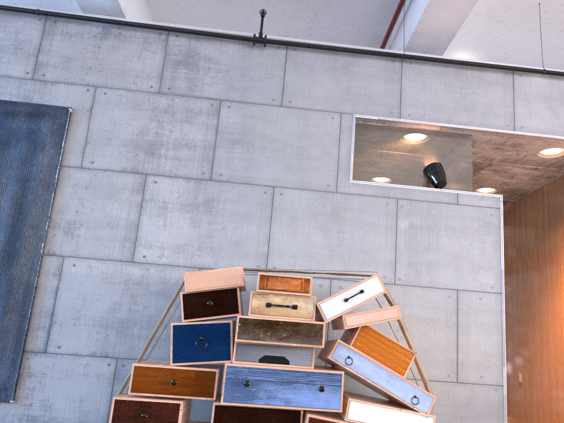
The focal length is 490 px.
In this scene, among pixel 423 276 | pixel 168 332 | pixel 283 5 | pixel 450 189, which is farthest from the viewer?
pixel 283 5

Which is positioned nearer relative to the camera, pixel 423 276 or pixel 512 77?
pixel 423 276

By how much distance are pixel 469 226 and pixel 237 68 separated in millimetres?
2314

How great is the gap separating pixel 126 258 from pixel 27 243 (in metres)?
0.71

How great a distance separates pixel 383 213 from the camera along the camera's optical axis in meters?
3.91

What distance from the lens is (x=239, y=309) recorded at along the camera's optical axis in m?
2.99

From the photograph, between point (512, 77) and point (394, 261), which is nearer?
point (394, 261)

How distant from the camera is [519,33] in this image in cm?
484

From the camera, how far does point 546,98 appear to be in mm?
4272

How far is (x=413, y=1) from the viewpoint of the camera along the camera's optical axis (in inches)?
166

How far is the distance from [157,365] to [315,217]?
5.35 feet

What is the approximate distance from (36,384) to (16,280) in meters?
0.75

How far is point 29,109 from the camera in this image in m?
3.82

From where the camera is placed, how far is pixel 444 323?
3.76 meters

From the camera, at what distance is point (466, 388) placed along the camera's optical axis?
366 cm

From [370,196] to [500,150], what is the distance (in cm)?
152

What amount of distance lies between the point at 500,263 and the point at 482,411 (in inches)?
44.7

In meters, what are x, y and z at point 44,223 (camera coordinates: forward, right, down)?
(3.64, -1.92, 0.01)

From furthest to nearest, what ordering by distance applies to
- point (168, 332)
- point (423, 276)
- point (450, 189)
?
1. point (450, 189)
2. point (423, 276)
3. point (168, 332)

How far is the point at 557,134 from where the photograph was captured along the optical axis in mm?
4205

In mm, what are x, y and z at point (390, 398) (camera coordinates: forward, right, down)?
(3118, 564, 1127)

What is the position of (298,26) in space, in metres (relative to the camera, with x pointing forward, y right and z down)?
(5.00, -0.04, -2.00)

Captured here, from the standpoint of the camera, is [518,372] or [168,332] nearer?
[168,332]
